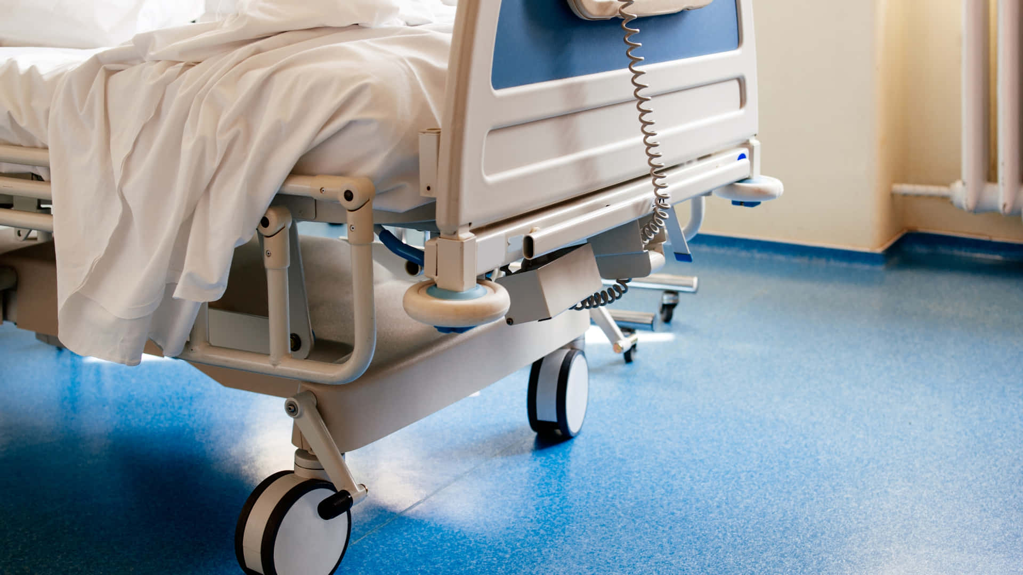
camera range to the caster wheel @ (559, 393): 227cm.
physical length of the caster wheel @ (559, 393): 14cm.
